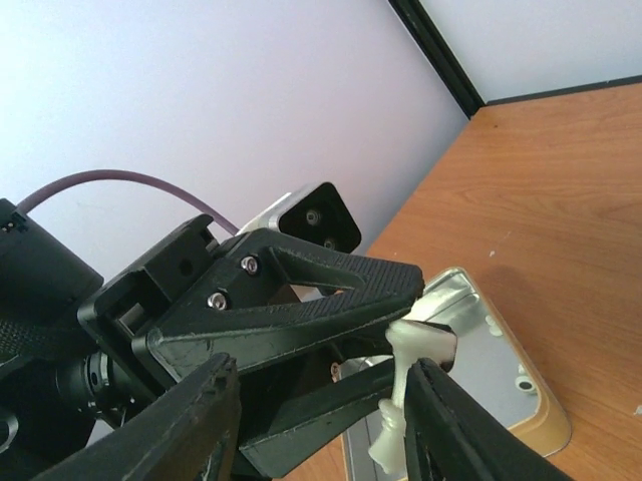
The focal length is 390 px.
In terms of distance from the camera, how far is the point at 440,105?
29.39 inches

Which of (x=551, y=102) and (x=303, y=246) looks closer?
(x=303, y=246)

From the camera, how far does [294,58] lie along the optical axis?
2.027 feet

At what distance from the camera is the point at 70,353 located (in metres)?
0.181

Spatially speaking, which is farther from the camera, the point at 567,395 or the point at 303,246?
the point at 567,395

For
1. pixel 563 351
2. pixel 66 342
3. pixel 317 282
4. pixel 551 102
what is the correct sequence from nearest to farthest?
pixel 317 282, pixel 66 342, pixel 563 351, pixel 551 102

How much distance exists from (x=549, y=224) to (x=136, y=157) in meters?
0.538

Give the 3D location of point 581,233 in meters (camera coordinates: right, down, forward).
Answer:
(0.273, -0.005, 0.407)

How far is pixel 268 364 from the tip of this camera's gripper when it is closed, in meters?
0.028

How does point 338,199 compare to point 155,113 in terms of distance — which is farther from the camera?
point 155,113

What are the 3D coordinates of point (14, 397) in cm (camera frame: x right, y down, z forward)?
(-14.4, 7.4, 18.2)

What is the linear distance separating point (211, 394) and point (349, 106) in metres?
0.653

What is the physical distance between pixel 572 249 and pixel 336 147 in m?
0.393

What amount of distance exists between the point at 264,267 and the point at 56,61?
0.522m

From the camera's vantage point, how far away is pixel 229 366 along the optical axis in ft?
0.279

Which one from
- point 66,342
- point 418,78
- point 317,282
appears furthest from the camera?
point 418,78

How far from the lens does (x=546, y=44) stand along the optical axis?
0.583 meters

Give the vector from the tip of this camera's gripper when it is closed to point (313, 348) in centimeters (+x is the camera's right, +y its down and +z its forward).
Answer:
(-0.4, -0.1, 1.8)

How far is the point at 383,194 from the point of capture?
725 millimetres

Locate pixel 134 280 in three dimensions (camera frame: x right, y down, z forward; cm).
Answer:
(-6.5, 1.4, 13.6)

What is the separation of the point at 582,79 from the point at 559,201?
270 millimetres

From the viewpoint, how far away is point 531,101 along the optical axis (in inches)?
24.40

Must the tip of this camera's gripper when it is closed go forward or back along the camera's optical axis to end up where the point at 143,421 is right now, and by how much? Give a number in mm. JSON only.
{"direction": "back", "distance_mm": 37}

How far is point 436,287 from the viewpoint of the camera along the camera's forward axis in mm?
435

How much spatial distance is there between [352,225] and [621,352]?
26.5 centimetres

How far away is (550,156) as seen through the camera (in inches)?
20.15

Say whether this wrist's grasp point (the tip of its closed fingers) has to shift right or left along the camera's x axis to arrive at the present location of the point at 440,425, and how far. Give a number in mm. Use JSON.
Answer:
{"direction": "right", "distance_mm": 20}
